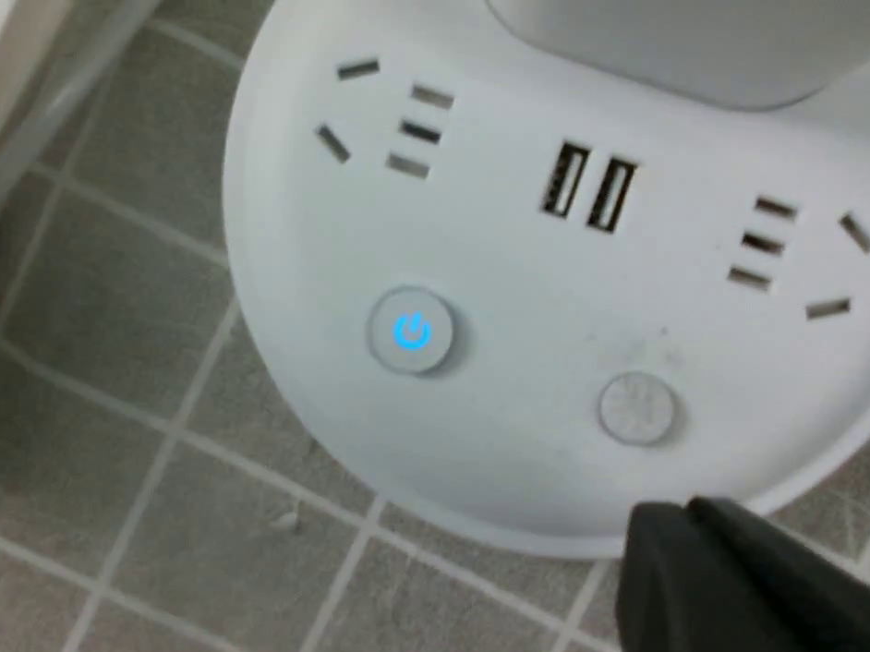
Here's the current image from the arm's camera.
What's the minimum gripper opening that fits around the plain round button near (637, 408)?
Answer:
0.015 m
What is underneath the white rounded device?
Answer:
A grey tiled floor
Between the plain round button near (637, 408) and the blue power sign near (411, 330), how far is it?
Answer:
0.042 m
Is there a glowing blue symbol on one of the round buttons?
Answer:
Yes, one of the round buttons has a glowing blue symbol.
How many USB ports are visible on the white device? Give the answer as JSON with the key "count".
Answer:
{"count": 2}
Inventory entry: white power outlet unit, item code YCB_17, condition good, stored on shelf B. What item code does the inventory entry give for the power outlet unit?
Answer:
YCB_17
